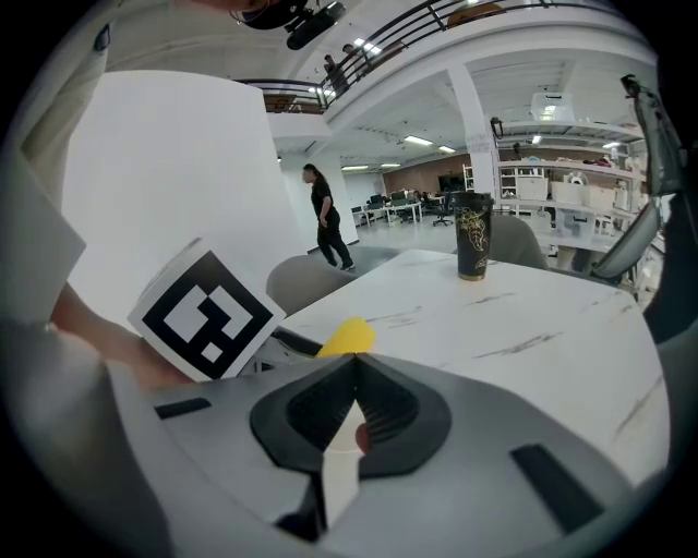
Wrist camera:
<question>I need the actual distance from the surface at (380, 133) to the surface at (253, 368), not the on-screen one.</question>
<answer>roughly 488.3cm</answer>
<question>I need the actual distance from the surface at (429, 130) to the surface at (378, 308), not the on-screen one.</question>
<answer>roughly 512.8cm</answer>
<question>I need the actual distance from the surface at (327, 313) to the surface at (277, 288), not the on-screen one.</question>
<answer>roughly 34.5cm</answer>
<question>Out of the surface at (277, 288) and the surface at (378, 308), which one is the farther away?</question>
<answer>the surface at (277, 288)</answer>
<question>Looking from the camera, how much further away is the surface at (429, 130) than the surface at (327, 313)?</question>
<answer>roughly 281.6cm</answer>
